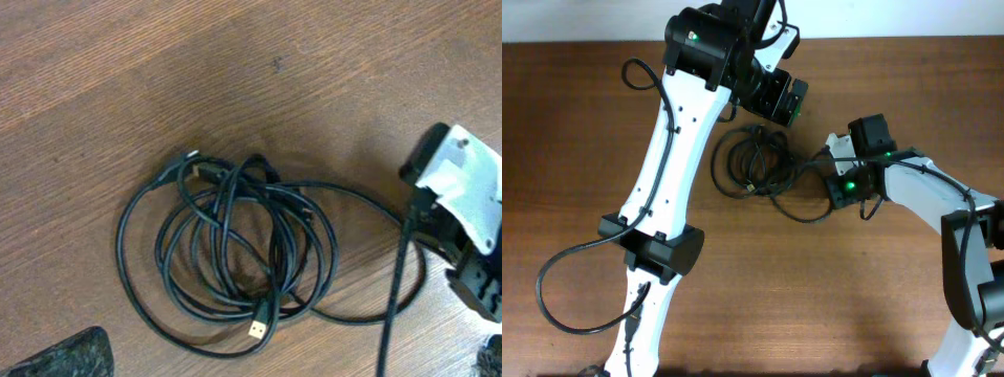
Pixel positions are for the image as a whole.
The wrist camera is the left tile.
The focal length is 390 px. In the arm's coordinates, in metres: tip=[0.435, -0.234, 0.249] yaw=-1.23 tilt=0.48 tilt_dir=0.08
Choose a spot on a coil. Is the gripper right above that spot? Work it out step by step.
Coil: pixel (226, 258)
Spot straight below the gripper: (265, 254)
Error right in the picture ≈ -0.035 m
Error up in the picture ≈ -0.002 m
Picture right, in the arm's axes = (cos(yaw), sin(yaw)) = (cos(-1.23), sin(-1.23)) = (0.334, -0.942)
Picture up, in the arm's axes = (-sin(yaw), cos(yaw)) = (0.942, 0.334)
Move = error right × picture right + error up × picture up = -0.035 × (0.334, -0.942) + (-0.002) × (0.942, 0.334) = (-0.014, 0.032) m
New position = tip + move = (0.435, -0.234) + (-0.014, 0.032) = (0.421, -0.202) m
Distance to move = √((-0.014)² + 0.032²) = 0.035 m
Lined up (within 0.02 m)? 0.035 ≥ 0.02, so no
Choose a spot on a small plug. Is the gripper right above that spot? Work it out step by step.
Small plug: pixel (260, 324)
Spot straight below the gripper: (265, 254)
Error right in the picture ≈ -0.005 m
Error up in the picture ≈ -0.061 m
Picture right, in the arm's axes = (cos(yaw), sin(yaw)) = (cos(-1.23), sin(-1.23)) = (0.334, -0.942)
Picture up, in the arm's axes = (-sin(yaw), cos(yaw)) = (0.942, 0.334)
Move = error right × picture right + error up × picture up = -0.005 × (0.334, -0.942) + (-0.061) × (0.942, 0.334) = (-0.059, -0.016) m
New position = tip + move = (0.435, -0.234) + (-0.059, -0.016) = (0.376, -0.250) m
Distance to move = √((-0.059)² + (-0.016)²) = 0.061 m
Lined up (within 0.02 m)? 0.061 ≥ 0.02, so no
